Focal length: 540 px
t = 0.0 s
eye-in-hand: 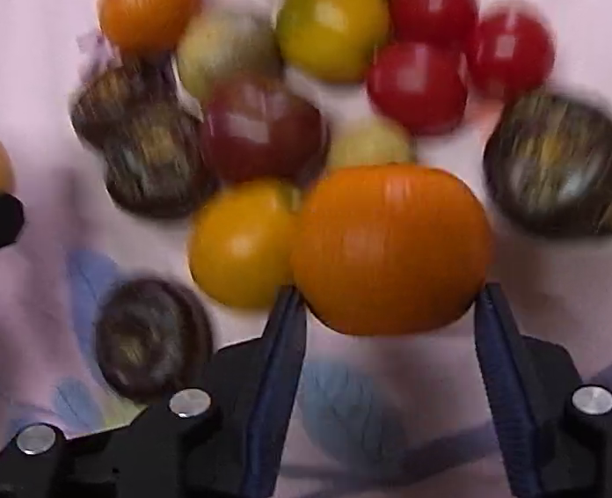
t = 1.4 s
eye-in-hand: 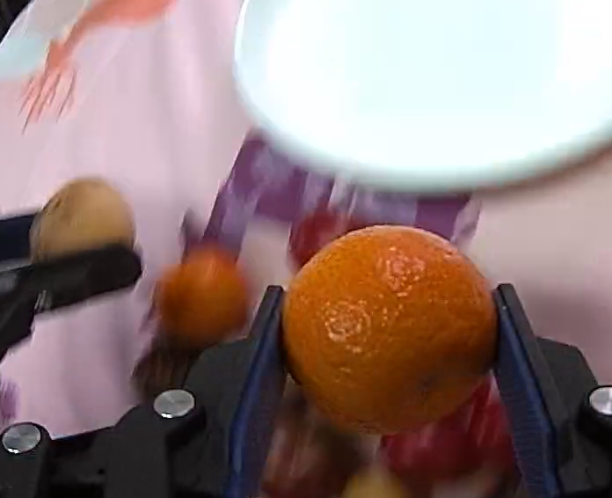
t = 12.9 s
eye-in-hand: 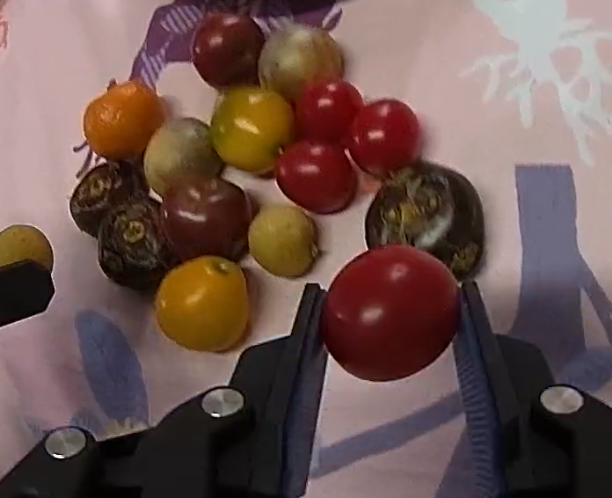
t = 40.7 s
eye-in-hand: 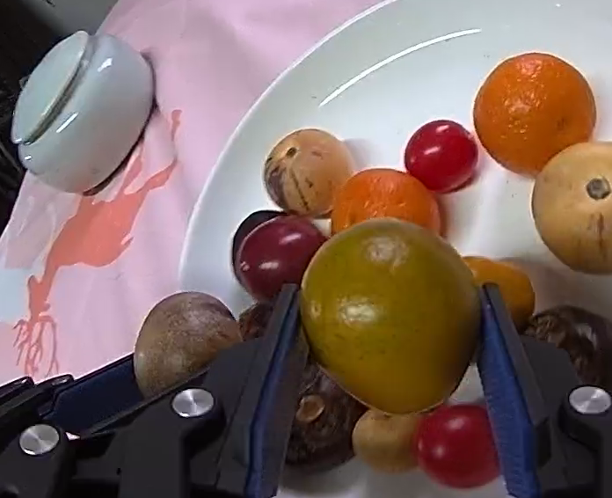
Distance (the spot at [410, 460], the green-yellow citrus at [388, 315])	9.5 cm
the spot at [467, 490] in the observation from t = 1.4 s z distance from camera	19.0 cm
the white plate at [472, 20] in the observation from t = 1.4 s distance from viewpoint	26.5 cm
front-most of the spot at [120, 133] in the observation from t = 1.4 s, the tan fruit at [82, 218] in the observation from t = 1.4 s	the tan fruit at [82, 218] in the observation from t = 1.4 s
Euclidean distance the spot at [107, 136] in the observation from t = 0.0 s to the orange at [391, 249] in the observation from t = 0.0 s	13.8 cm
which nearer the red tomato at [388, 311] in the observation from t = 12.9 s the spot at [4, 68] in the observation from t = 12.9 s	the red tomato at [388, 311] in the observation from t = 12.9 s
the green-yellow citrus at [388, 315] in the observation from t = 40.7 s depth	10.2 cm
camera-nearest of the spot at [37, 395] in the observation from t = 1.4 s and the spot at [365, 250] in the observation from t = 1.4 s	the spot at [365, 250] in the observation from t = 1.4 s
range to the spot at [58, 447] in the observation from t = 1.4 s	7.6 cm
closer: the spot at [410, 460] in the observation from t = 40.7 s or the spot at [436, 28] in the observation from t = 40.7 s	the spot at [410, 460] in the observation from t = 40.7 s
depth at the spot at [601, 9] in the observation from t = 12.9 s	20.8 cm
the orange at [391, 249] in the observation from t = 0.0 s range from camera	10.6 cm
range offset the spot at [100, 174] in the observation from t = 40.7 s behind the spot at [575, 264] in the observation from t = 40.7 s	26.0 cm
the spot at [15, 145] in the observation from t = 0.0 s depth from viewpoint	24.0 cm
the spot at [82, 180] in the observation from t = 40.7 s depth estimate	42.5 cm
